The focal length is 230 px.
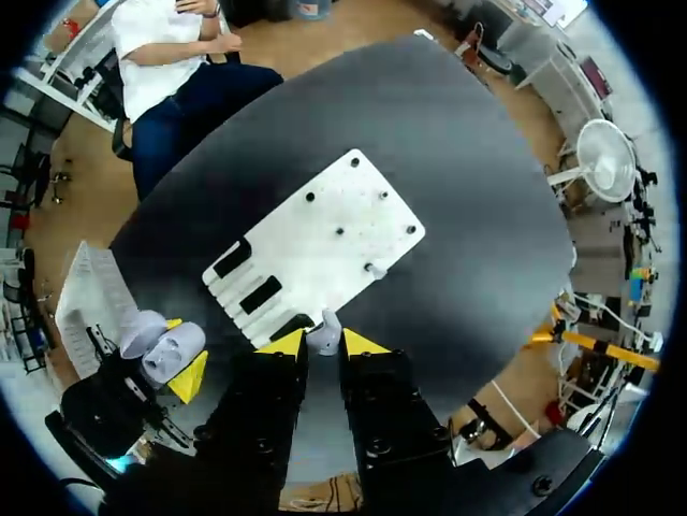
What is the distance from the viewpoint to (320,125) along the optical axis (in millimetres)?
311

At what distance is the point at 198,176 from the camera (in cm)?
30.6

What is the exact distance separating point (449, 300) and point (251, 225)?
0.32 m

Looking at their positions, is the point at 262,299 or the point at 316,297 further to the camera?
the point at 316,297

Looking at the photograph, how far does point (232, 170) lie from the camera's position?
307 mm

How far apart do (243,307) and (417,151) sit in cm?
34.1

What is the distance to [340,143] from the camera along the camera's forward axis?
31.1 cm

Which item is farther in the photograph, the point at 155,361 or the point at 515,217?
the point at 515,217

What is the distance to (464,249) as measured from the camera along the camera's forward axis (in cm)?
31.4

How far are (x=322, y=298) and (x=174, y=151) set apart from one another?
69.3 centimetres

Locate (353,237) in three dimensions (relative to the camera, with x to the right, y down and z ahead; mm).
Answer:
(31, -18, 304)

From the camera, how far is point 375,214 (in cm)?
30.5

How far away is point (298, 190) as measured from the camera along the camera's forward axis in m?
0.30

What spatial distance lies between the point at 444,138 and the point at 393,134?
9.6 cm

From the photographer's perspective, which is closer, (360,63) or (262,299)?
(262,299)

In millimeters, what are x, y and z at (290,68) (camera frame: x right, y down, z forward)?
(-251, -1134, 1064)

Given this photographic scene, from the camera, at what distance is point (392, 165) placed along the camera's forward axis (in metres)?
0.31
